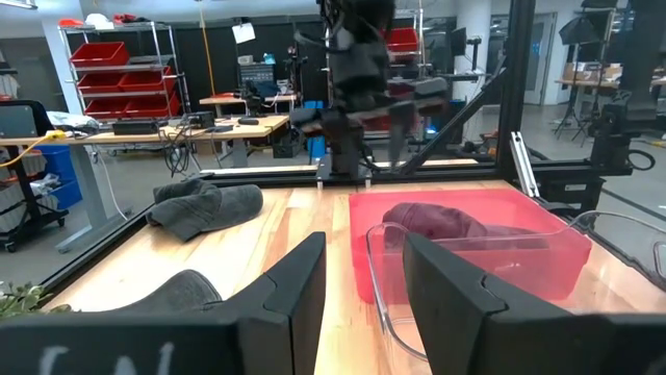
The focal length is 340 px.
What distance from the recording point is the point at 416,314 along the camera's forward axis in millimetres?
91

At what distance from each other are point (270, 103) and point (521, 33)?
3.621 meters

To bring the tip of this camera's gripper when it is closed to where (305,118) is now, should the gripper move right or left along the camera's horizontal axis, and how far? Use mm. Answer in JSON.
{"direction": "left", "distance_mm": 47}

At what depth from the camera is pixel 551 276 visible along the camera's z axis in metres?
0.363

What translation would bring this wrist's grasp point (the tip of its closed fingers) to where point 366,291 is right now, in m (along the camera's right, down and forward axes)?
(0.025, 0.097, 0.277)

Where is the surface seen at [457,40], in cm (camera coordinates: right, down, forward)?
(133.4, -164.7, 367.6)

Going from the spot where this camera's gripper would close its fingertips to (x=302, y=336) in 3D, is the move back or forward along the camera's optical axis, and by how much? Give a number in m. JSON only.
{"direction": "back", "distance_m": 0.040}

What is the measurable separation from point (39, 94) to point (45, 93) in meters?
0.069

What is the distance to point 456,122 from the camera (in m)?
0.761

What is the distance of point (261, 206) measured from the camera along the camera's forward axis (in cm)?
67.2

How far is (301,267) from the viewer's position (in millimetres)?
79

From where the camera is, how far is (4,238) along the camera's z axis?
267.6cm

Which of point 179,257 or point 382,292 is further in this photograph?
point 179,257

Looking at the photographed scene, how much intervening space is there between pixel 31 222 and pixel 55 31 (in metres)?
2.931

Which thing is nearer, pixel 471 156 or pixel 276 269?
pixel 276 269

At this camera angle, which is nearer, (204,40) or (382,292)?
(382,292)

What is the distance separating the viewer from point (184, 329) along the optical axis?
0.113ft

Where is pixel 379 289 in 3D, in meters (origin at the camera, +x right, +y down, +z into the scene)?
(0.046, 0.104, 0.354)

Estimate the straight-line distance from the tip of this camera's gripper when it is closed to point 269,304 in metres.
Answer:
0.052

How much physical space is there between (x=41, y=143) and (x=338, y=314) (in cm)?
256.8

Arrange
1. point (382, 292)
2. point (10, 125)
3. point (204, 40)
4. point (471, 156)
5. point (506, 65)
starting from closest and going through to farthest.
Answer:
point (382, 292), point (506, 65), point (471, 156), point (10, 125), point (204, 40)

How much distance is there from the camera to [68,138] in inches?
84.73

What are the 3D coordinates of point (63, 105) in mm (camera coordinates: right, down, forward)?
(-3785, -1176, 4638)

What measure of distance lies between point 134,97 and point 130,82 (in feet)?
0.642

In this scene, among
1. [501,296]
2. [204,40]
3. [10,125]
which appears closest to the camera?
[501,296]

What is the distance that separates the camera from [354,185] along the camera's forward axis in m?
0.782

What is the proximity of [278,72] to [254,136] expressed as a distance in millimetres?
2344
